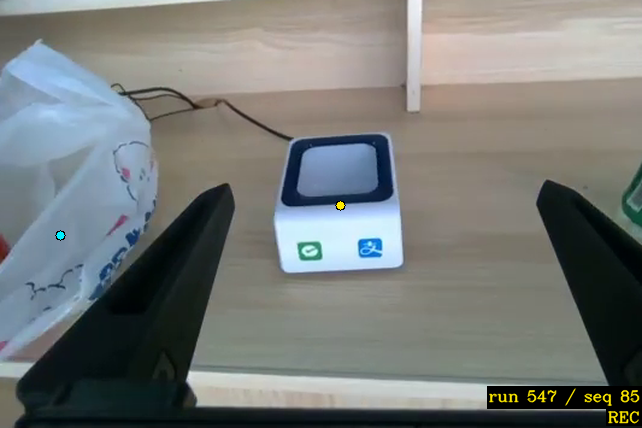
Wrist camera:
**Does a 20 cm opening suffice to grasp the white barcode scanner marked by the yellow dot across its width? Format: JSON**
{"answer": true}

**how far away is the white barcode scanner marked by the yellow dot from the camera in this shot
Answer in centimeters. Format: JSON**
{"answer_cm": 28.7}

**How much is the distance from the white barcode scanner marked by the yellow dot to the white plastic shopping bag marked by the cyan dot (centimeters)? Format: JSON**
{"answer_cm": 21.0}

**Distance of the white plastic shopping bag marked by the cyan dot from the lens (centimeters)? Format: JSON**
{"answer_cm": 29.3}

